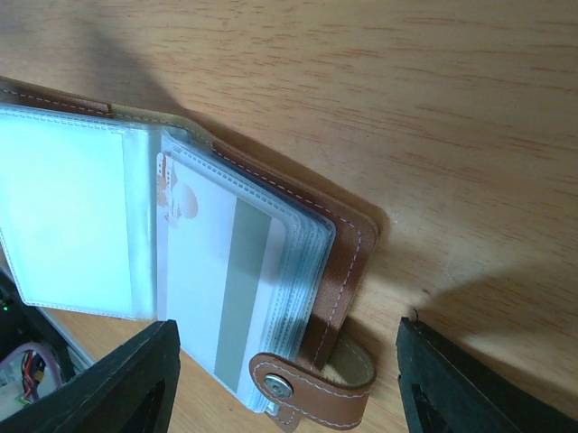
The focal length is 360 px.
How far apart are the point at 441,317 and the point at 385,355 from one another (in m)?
0.02

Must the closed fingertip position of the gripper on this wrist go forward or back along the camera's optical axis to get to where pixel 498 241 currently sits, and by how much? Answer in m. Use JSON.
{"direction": "back", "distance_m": 0.022}

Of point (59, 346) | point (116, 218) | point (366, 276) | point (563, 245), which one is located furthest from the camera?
point (59, 346)

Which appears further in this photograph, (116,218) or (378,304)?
(116,218)

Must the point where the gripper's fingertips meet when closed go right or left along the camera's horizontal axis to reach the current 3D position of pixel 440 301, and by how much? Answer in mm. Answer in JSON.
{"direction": "right", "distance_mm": 37}

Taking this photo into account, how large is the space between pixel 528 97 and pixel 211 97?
84mm

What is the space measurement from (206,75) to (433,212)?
0.08 m

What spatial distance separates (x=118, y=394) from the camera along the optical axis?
64 millimetres

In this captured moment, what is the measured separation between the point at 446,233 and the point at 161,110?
10.4 centimetres

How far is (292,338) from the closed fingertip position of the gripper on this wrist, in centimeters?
1.7

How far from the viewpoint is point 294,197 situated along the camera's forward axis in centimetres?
9.5

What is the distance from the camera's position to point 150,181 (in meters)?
0.13

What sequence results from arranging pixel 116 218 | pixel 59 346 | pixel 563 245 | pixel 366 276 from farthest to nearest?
pixel 59 346 > pixel 116 218 > pixel 366 276 > pixel 563 245

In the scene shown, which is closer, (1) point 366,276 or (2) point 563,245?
(2) point 563,245

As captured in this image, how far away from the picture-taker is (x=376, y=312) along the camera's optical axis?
0.10m

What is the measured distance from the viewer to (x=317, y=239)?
92 mm

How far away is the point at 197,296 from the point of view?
0.13 meters

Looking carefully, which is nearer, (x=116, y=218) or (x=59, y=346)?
(x=116, y=218)

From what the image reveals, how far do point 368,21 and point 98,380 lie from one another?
8.7 centimetres

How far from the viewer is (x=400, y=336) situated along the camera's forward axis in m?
0.09

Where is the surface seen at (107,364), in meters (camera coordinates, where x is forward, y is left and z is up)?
(0.067, 0.034, -0.029)

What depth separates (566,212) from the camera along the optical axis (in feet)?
0.21

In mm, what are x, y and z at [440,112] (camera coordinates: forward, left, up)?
(72, -31, 21)

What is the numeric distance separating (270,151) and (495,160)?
0.06m

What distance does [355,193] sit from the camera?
91mm

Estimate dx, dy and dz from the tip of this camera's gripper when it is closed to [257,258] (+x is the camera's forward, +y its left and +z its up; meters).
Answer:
(0.010, 0.009, 0.021)

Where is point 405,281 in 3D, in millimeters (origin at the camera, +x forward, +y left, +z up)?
(90, -30, -17)
